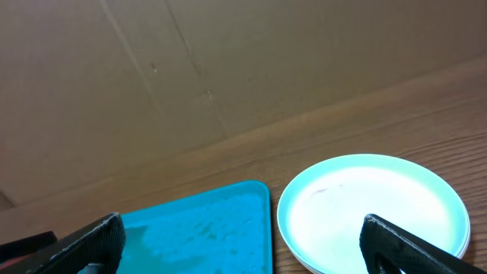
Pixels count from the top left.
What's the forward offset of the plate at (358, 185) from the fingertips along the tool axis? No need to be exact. The remaining forward travel before the fingers are even with the plate at (358, 185) is 20 centimeters.
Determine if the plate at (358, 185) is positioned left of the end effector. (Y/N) N
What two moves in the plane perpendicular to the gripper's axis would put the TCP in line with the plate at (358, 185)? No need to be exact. The alignment correction needed for the plate at (358, 185) in gripper coordinates is 15 centimeters to the right and 12 centimeters down.
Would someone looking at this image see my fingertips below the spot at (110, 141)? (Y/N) Y.
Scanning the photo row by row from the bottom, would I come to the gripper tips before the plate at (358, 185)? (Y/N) Y.
